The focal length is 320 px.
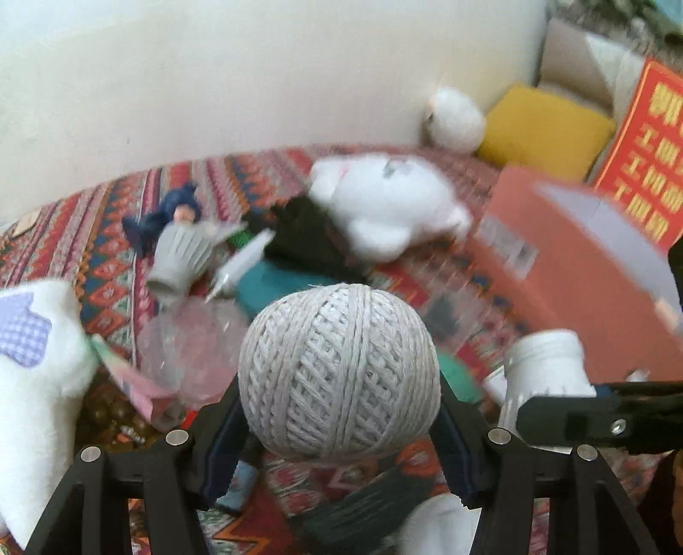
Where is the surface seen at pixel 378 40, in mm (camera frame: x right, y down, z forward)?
(80, -561, 561)

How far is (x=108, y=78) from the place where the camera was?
15.27 inches

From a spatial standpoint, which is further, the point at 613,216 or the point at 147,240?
the point at 613,216

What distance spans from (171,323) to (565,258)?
0.363 m

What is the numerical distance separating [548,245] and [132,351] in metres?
0.398

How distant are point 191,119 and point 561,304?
684mm

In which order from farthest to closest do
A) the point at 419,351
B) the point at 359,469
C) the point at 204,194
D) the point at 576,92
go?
the point at 576,92, the point at 204,194, the point at 359,469, the point at 419,351

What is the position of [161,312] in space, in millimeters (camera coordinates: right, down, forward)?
(-155, 20, 243)

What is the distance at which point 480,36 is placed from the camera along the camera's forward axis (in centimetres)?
62.0

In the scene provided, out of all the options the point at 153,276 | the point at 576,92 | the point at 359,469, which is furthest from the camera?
the point at 576,92

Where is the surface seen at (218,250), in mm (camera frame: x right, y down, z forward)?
(-125, -39, 304)

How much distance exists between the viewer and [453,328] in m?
0.291

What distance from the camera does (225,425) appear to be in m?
0.072

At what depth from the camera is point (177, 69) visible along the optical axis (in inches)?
17.61

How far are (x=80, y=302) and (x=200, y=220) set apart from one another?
179mm

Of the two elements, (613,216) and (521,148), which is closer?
(613,216)

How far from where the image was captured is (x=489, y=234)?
35.2 cm

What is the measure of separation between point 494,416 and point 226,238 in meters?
0.305

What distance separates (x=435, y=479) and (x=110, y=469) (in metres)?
0.199

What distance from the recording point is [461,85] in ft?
2.337

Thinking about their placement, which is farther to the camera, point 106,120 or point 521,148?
point 521,148

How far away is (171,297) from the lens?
0.257 metres

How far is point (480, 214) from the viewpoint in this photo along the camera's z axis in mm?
486
